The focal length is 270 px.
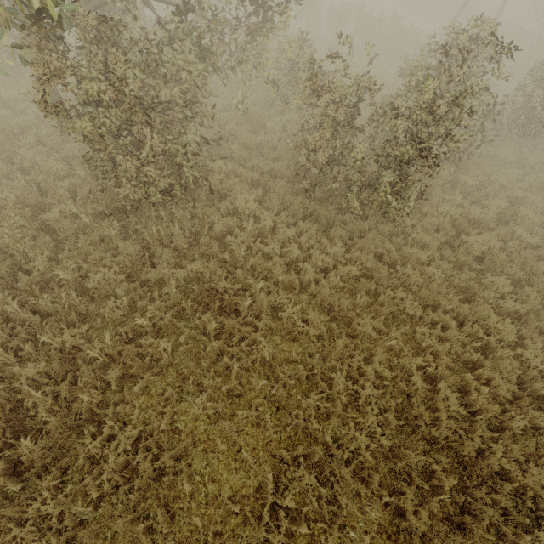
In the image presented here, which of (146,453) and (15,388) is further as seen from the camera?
(15,388)

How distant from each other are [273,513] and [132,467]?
7.16ft

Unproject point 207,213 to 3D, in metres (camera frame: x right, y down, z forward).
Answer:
(-1.65, -1.50, 6.98)

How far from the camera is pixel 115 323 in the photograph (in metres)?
5.32

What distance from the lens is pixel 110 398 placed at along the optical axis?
179 inches

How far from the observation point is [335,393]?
15.9 feet

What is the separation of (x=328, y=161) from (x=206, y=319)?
5047 millimetres

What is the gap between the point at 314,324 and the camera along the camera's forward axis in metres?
5.49

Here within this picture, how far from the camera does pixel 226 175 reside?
27.7ft

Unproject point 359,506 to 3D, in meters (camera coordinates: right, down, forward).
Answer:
(1.32, 3.52, 4.09)

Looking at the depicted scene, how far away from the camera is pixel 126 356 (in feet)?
15.5

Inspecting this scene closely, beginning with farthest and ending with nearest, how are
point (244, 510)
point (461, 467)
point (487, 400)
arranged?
point (487, 400) → point (461, 467) → point (244, 510)

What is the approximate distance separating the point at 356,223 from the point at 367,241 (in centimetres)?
79

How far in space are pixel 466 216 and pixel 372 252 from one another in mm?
3909

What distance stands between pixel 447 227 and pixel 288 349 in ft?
18.6

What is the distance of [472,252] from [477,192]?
3.89 meters

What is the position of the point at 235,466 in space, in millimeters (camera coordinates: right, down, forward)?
(-558, 2999, 4199)

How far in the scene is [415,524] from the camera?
373cm

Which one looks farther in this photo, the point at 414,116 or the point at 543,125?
the point at 543,125

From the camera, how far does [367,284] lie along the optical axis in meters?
6.04

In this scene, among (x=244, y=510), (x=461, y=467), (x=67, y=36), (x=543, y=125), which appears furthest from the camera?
(x=67, y=36)

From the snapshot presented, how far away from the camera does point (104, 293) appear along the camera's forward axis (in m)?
5.52
